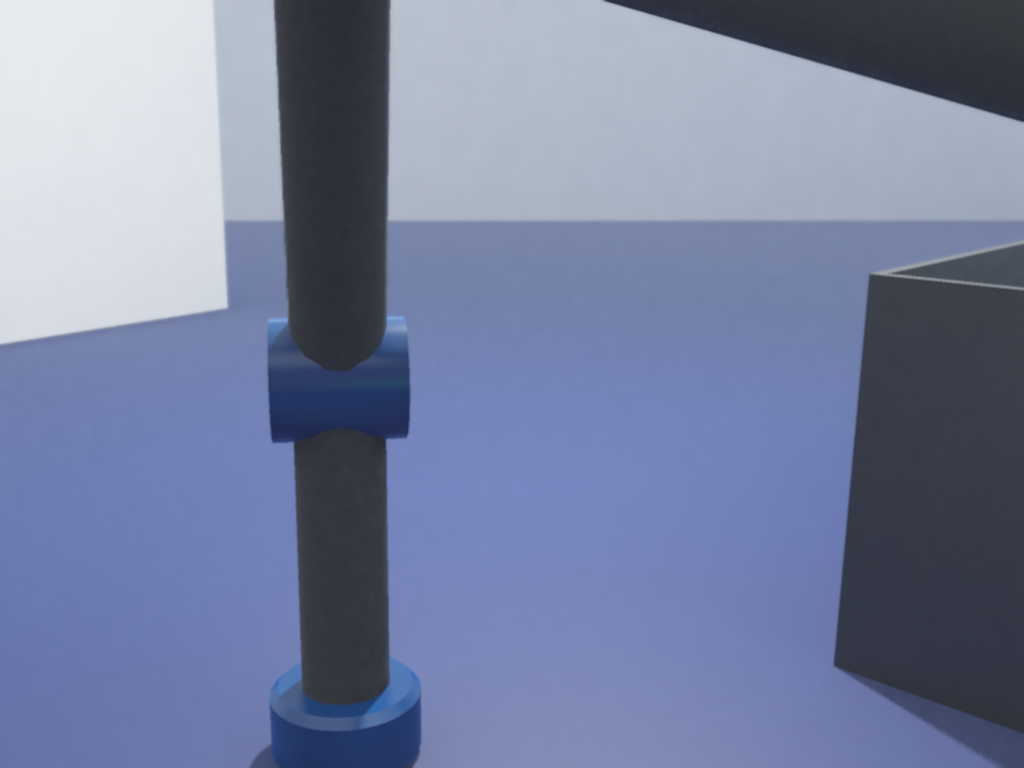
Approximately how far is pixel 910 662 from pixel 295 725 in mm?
321

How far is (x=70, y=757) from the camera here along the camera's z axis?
51.0cm

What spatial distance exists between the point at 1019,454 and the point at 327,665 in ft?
1.12

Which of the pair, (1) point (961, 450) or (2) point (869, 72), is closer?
(2) point (869, 72)

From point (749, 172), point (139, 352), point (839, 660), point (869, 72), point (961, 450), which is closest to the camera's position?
point (869, 72)

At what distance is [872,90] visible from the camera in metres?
3.42

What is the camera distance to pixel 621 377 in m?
1.29

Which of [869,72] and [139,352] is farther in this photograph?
[139,352]

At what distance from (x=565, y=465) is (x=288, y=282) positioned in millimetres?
544

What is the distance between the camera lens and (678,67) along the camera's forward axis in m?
3.31

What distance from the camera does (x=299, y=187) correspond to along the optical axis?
0.41 m

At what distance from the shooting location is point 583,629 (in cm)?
64.6

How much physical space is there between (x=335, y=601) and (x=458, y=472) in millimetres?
453

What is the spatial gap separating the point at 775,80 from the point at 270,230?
5.307 ft

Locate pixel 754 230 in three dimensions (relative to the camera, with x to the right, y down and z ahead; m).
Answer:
(0.697, -0.441, 3.126)

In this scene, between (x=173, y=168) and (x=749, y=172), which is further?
(x=749, y=172)

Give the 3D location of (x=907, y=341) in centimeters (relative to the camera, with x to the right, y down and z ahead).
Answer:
(19.9, -2.1, 54.8)

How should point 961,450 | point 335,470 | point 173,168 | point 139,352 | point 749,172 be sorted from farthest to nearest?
point 749,172 → point 173,168 → point 139,352 → point 961,450 → point 335,470

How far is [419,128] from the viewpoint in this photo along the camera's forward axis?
10.603ft

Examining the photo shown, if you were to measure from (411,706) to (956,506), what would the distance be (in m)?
0.29

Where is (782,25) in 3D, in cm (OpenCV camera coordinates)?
(5.7, -7.6, 23.1)

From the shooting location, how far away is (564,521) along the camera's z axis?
82.1 centimetres

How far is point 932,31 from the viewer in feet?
0.67
